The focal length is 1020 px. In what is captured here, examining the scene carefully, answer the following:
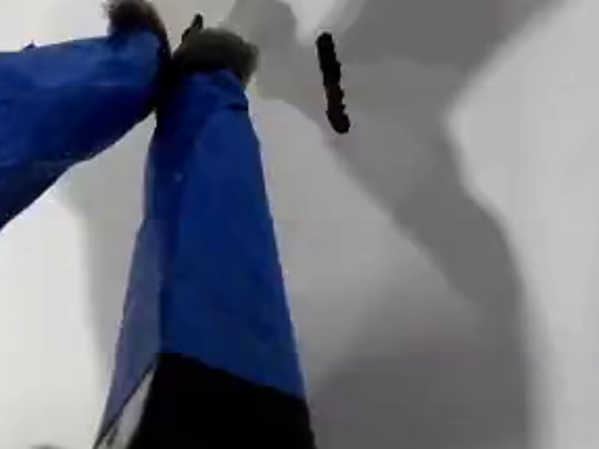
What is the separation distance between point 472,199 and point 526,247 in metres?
0.010

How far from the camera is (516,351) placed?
164mm

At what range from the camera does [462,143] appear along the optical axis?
15.5 cm

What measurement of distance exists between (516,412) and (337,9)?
68 millimetres

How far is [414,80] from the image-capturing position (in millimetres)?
154

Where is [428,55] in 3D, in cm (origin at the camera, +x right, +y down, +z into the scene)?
(1.9, -2.5, 15.2)

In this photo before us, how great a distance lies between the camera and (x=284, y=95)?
0.530 ft

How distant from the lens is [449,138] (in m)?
0.156

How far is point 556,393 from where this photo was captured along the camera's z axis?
16.4 cm

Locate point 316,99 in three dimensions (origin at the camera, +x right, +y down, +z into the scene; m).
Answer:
(0.003, -0.020, 0.160)

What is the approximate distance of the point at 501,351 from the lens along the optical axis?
0.165 metres

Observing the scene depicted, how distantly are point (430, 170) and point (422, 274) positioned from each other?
0.057ft

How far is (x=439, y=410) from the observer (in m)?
0.173

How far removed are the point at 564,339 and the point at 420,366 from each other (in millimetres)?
23

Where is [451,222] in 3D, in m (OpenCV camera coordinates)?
(0.023, 0.000, 0.161)

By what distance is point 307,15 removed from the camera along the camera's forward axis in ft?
0.511
